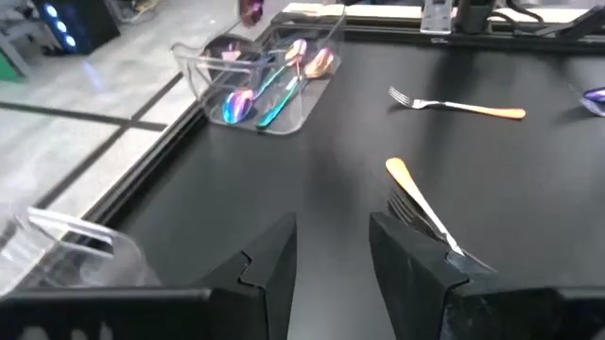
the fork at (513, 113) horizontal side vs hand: Right.
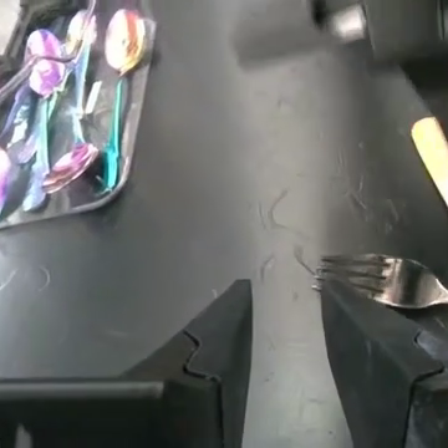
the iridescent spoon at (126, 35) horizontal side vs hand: Left.
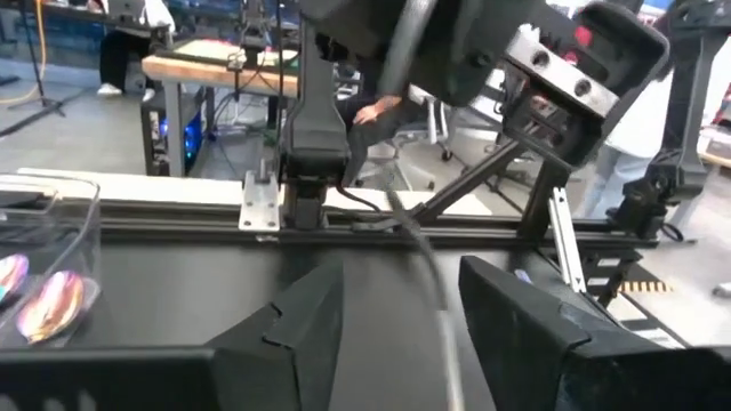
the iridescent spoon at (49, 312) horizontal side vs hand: Left.
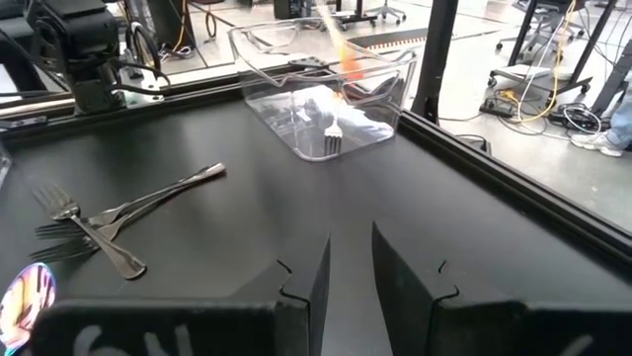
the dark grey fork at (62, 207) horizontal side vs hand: Left.
